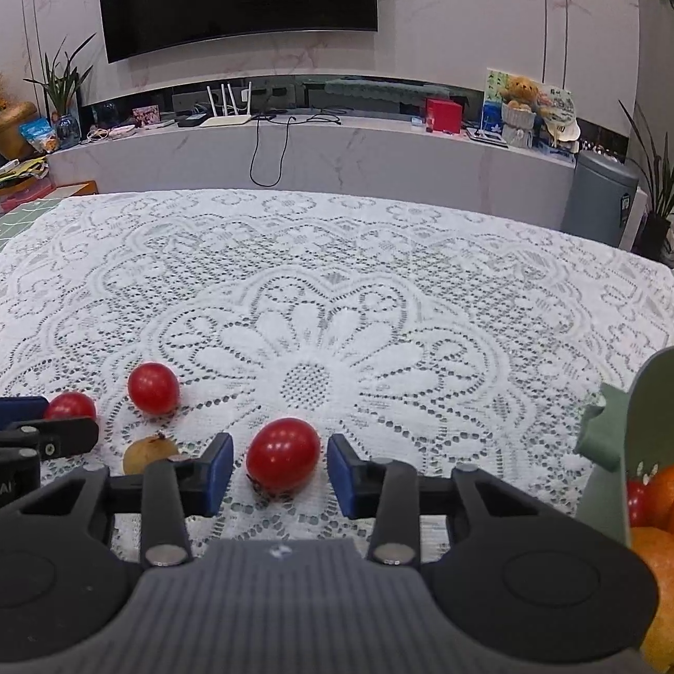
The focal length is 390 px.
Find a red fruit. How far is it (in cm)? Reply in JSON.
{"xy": [152, 384], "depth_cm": 19.9}
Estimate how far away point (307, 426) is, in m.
0.174
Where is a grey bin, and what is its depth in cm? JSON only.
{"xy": [588, 207], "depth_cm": 96.7}
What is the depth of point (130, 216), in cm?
43.7
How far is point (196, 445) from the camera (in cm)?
19.5
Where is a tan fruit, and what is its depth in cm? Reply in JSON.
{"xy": [150, 449], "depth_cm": 16.6}
